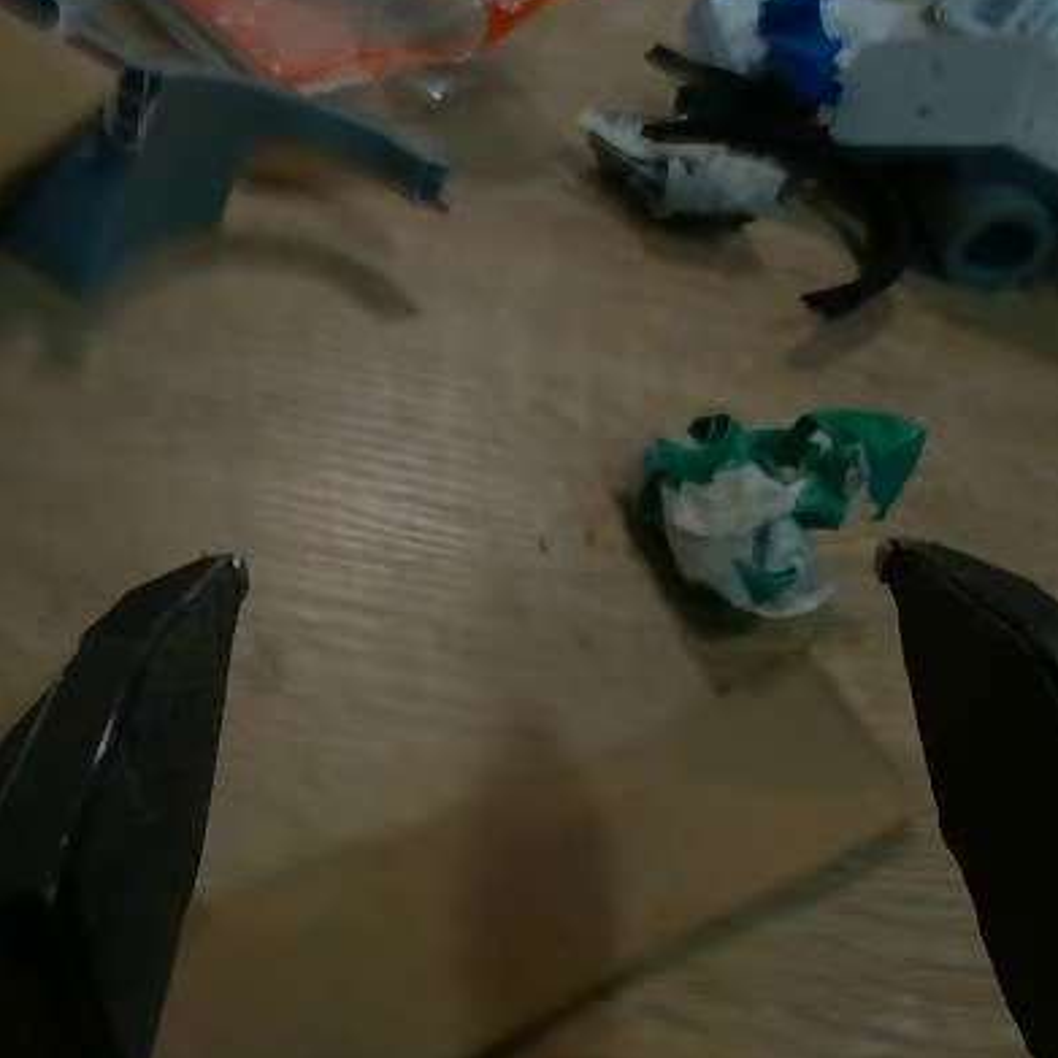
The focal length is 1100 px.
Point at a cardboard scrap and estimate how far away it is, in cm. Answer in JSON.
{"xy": [382, 964], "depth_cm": 15.2}
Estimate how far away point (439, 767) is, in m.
0.178
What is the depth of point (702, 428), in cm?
23.2
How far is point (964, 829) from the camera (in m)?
0.089
